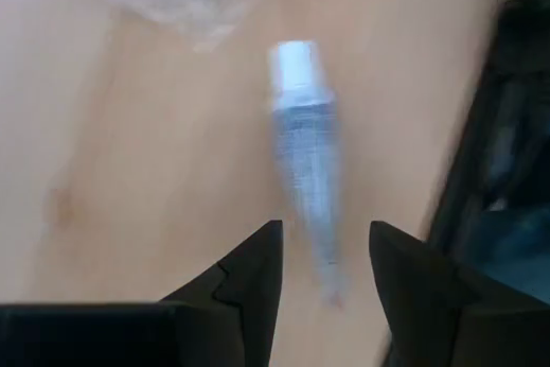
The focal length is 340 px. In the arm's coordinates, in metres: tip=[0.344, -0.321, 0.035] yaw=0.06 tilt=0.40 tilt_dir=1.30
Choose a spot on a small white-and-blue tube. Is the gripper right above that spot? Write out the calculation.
Small white-and-blue tube: pixel (305, 167)
Going straight down, the gripper lands at: (310, 227)
Gap right in the image ≈ -0.004 m
Gap up in the image ≈ 0.024 m
Image right, in the arm's axes = (cos(yaw), sin(yaw)) = (cos(0.06), sin(0.06)) = (0.998, 0.060)
Image up, in the arm's axes = (-sin(yaw), cos(yaw)) = (-0.060, 0.998)
Move = gap right * image right + gap up * image up = -0.004 * (0.998, 0.060) + 0.024 * (-0.060, 0.998) = (-0.005, 0.024) m
New position = tip + move = (0.344, -0.321) + (-0.005, 0.024) = (0.339, -0.297) m
Length of the move = sqrt((-0.005)^2 + 0.024^2) = 0.025 m
Lined up (within 0.02 m)? 0.025 >= 0.02, so no
